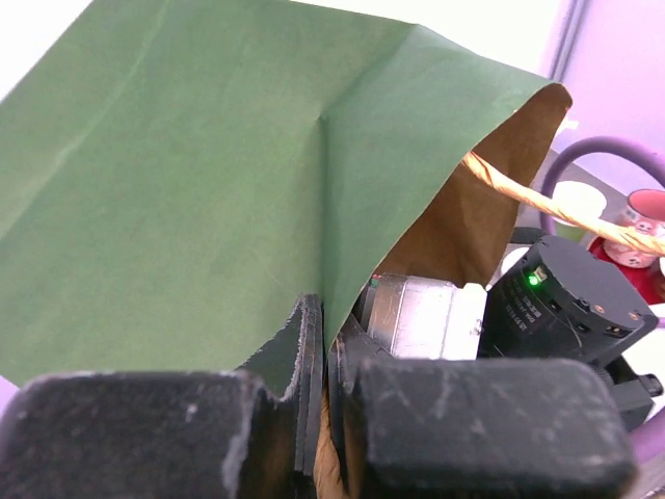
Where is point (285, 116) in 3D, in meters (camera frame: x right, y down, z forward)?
(-0.022, -0.061, 0.185)

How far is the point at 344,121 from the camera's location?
0.158 metres

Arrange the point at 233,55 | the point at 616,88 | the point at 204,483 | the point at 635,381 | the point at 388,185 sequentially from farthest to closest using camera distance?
the point at 616,88, the point at 635,381, the point at 233,55, the point at 388,185, the point at 204,483

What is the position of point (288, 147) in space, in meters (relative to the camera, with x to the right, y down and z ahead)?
(-0.020, -0.046, 0.181)

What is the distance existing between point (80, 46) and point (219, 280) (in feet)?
0.456

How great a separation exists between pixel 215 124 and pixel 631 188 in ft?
3.285

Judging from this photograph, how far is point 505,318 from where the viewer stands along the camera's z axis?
0.194 meters

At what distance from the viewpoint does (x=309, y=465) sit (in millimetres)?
65

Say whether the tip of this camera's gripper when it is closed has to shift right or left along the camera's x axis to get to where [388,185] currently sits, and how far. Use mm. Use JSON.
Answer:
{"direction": "right", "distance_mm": 20}

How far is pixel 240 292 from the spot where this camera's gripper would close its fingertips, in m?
0.047

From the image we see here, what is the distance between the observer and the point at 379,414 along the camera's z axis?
33 mm

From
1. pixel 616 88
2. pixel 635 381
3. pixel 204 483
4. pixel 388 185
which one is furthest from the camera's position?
pixel 616 88

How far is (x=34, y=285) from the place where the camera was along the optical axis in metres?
0.184

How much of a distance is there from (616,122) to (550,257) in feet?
3.011

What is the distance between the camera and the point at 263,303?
17.4cm

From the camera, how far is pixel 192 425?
31 mm

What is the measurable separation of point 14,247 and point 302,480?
0.630 feet

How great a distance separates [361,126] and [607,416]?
13.0 centimetres

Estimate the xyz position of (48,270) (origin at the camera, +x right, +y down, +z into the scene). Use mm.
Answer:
(-132, 9, 186)

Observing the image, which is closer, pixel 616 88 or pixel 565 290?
pixel 565 290

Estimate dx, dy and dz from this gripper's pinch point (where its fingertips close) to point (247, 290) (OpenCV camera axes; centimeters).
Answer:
(-3.4, -0.1, 2.7)

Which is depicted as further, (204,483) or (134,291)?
(134,291)

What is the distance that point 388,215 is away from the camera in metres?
0.120

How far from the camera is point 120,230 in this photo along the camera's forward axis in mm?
191

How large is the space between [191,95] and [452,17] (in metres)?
0.777

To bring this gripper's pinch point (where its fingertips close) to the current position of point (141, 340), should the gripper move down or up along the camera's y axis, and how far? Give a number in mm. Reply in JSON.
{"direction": "down", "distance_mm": 20}

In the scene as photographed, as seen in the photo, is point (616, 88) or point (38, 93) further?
point (616, 88)
